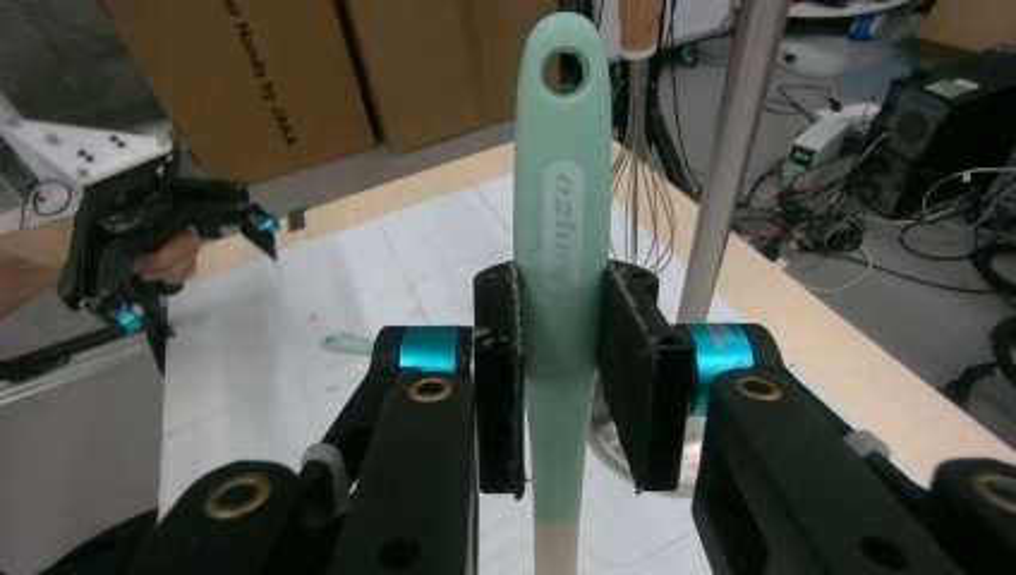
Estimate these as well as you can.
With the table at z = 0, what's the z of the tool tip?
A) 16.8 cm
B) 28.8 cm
B
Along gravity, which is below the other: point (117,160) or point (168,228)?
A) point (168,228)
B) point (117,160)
A
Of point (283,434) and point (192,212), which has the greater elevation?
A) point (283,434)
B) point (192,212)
B
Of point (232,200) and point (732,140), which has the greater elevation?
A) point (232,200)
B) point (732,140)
B
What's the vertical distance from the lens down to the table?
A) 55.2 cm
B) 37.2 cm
B
